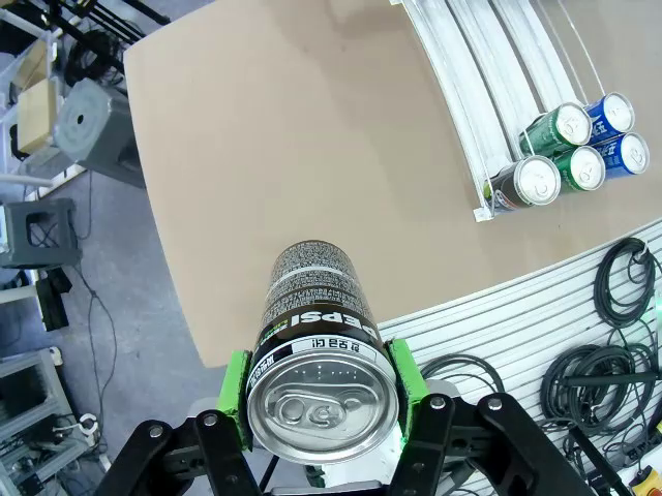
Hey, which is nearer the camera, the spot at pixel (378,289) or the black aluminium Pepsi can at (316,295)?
The black aluminium Pepsi can at (316,295).
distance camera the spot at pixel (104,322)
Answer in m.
1.604 m.
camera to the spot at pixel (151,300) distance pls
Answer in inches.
61.1 in.
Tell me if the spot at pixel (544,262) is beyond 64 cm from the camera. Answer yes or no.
No.
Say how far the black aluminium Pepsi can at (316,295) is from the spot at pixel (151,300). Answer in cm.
161.5 cm.
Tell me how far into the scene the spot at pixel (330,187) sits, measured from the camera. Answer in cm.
52.7 cm.
